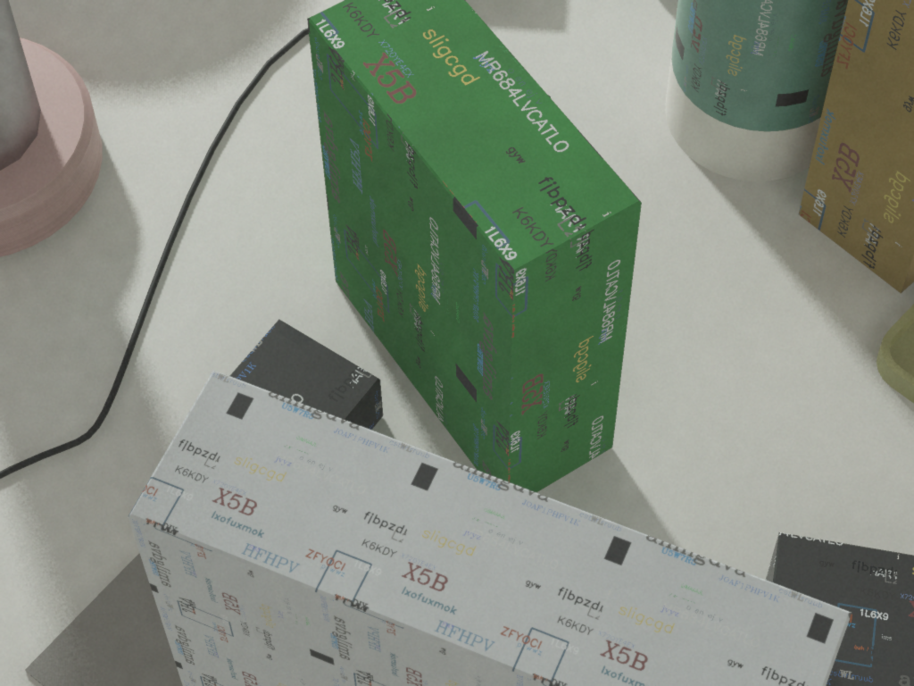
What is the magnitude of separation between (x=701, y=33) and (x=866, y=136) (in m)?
0.091

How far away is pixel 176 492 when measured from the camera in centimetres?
55.5

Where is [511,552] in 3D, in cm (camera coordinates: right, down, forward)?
(1.5, 5.7, 54.5)

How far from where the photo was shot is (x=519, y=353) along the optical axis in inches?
31.00

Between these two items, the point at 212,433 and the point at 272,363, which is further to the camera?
the point at 272,363

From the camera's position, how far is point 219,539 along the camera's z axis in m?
0.548

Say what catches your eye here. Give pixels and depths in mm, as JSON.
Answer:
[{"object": "box", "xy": [475, 232], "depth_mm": 751}]

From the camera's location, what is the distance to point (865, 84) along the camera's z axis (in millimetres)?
877

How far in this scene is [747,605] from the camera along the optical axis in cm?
53.6

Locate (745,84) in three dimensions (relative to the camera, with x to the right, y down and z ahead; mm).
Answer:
(135, -121, 933)

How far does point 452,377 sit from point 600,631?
345mm

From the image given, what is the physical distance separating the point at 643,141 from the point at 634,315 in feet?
0.344

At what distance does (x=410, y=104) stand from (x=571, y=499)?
0.709ft

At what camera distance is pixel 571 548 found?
0.545 m

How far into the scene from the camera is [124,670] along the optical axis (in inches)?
33.72

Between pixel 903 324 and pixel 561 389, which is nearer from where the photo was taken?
pixel 561 389

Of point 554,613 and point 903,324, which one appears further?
point 903,324

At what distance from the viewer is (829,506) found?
898 millimetres
